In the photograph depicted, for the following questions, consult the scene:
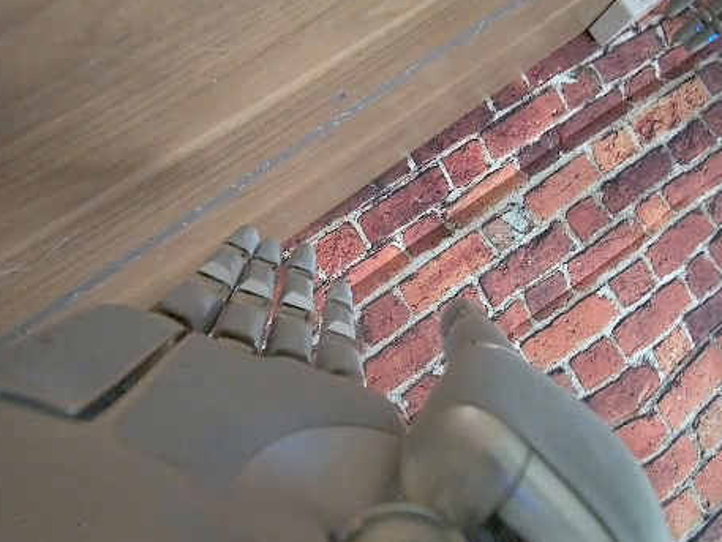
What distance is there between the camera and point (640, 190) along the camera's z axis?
0.72m

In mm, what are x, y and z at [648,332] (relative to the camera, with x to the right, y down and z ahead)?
(514, 103, 668)

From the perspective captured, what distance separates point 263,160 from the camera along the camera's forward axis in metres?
0.29

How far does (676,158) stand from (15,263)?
1.01m

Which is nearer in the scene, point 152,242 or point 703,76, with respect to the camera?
point 152,242

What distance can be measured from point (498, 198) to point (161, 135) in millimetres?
596

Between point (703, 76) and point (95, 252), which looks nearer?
point (95, 252)

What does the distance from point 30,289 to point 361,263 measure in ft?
1.43

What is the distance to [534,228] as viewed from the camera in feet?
2.16

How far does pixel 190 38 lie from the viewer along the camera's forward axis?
155 millimetres

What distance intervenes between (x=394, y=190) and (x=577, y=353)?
418 mm

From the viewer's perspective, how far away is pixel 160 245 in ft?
0.95

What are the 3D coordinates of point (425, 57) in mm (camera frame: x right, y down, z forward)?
(59, -185, 339)

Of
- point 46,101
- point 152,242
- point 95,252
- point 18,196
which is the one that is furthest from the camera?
point 152,242

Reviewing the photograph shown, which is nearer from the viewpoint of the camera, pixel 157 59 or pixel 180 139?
pixel 157 59

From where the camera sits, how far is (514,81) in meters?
0.70

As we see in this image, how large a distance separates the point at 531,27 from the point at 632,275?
452 millimetres

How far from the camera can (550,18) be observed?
51.0 centimetres

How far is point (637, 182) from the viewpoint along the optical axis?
0.72 meters

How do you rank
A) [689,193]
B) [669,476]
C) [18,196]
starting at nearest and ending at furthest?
[18,196]
[669,476]
[689,193]

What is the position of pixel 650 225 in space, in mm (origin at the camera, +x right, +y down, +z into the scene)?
(543, -79, 707)

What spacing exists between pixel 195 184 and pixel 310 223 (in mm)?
316

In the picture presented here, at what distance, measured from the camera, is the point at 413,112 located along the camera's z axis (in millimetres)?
455
